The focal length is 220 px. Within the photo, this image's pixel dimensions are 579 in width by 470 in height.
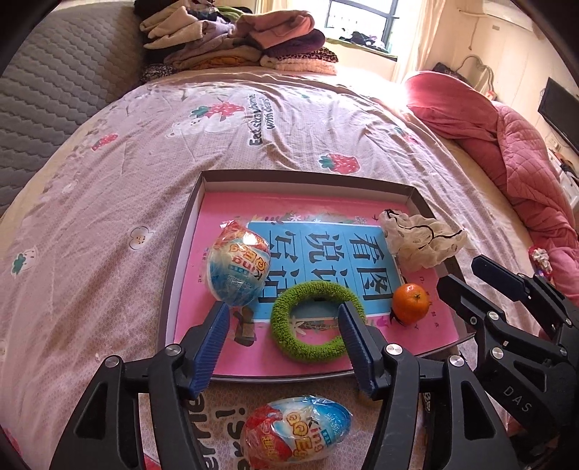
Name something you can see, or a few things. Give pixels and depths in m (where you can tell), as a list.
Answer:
- wrapped toy egg (237, 266): 0.157 m
- green fuzzy ring (313, 322)
- shallow cardboard tray (304, 179): 0.271 m
- bed (109, 203): 0.233 m

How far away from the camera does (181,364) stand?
0.070 m

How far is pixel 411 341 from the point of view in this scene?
179 millimetres

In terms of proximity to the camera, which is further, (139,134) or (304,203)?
(139,134)

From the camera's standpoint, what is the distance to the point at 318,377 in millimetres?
133

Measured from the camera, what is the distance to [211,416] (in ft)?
0.428

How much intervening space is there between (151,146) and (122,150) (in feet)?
0.216

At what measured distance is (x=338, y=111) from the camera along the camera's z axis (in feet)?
1.510

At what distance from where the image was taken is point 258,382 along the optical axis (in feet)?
0.422

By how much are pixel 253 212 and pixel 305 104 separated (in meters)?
0.378

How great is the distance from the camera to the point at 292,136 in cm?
36.4

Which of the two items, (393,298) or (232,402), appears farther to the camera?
(393,298)

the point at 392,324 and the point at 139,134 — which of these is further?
the point at 139,134

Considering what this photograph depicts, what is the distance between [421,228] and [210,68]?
1.101 metres

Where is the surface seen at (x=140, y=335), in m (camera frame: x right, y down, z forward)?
(-0.130, 0.078, 0.158)

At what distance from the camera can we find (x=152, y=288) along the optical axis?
0.186 meters

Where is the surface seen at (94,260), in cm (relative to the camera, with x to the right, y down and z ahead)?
(-21.6, 1.4, 18.3)

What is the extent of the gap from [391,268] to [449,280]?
10.9cm
